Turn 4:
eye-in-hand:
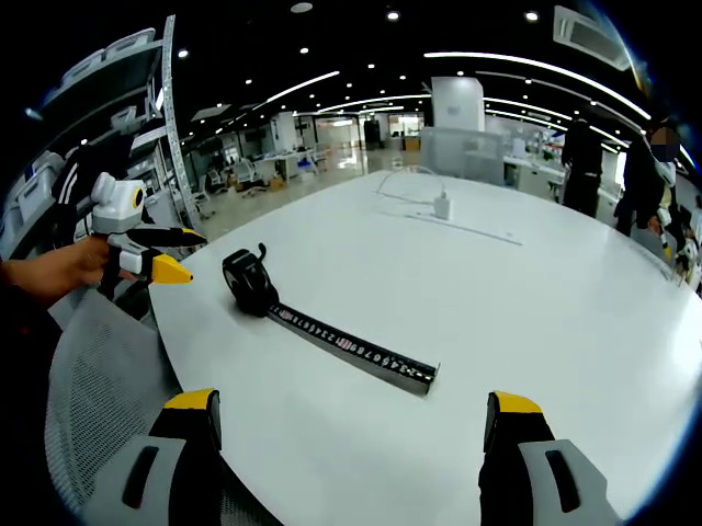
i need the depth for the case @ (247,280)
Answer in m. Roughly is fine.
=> Approximately 0.3 m.
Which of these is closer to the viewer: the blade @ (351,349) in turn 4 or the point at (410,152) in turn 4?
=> The blade @ (351,349) in turn 4.
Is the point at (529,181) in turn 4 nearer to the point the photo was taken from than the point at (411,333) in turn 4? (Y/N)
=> N
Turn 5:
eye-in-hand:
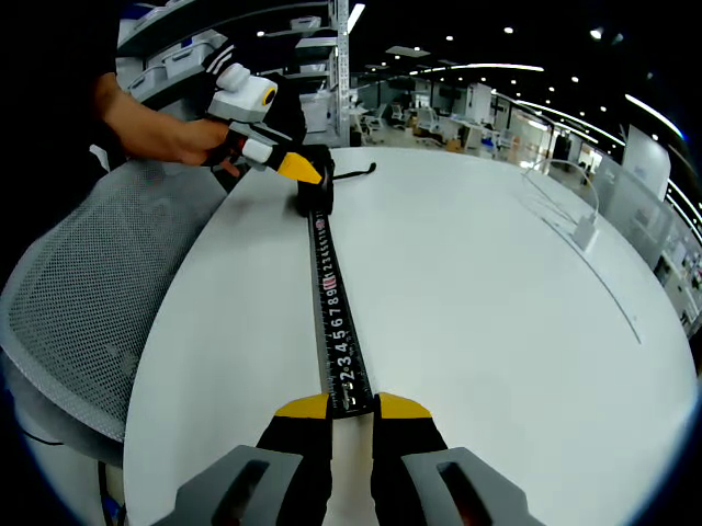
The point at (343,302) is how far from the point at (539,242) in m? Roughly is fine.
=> I get 0.3 m.
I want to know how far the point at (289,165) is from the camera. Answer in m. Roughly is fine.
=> That's 0.2 m.
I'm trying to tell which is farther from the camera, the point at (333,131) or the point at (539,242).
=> Looks like the point at (333,131).
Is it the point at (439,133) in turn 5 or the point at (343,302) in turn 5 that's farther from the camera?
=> The point at (439,133) in turn 5, by depth.
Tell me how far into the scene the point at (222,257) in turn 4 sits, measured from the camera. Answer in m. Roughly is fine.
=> I'd estimate 0.5 m.
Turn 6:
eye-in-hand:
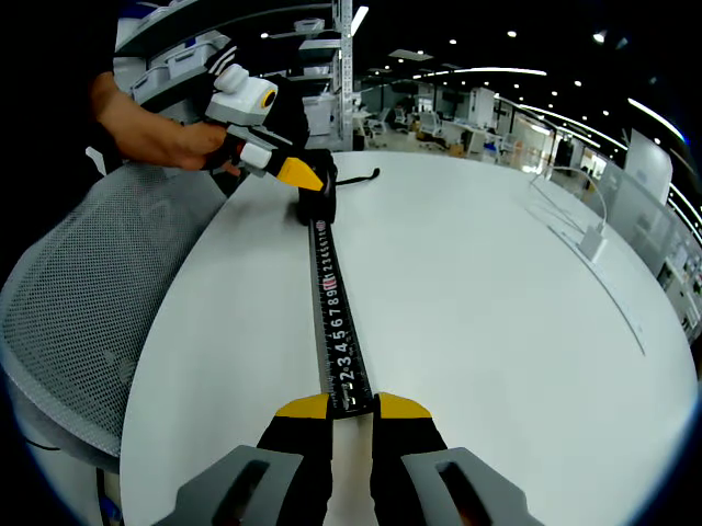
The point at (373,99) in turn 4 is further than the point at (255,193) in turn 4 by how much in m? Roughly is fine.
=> The point at (373,99) in turn 4 is 0.7 m farther back.
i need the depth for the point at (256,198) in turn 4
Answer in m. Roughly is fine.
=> The depth is 3.7 m.
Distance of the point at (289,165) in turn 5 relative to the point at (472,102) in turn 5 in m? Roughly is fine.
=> approx 6.1 m
